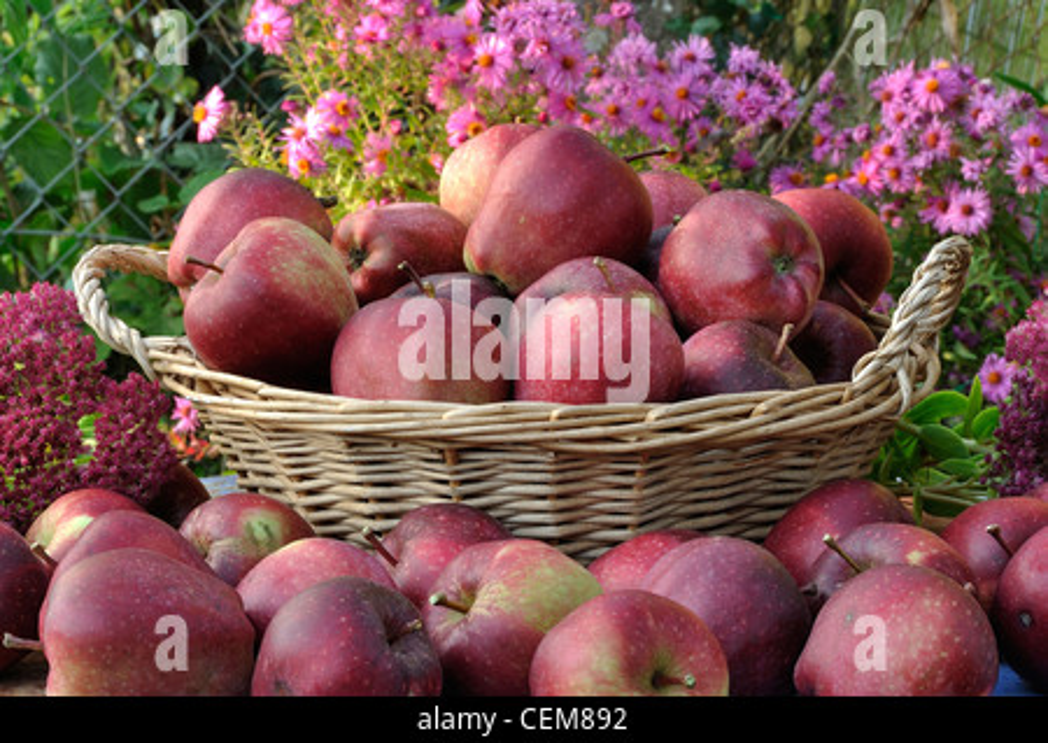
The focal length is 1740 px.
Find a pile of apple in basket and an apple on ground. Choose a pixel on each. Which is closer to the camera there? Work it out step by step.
Pile of apple in basket: pixel (532, 278), depth ~ 85.7 cm
Apple on ground: pixel (145, 630), depth ~ 59.3 cm
Depths: 59.3 < 85.7
Answer: apple on ground
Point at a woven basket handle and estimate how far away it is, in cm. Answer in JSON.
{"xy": [918, 320], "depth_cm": 77.9}
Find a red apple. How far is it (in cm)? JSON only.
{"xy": [900, 639], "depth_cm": 59.8}
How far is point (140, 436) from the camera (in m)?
0.795
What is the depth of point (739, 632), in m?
0.625
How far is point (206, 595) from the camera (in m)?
0.613
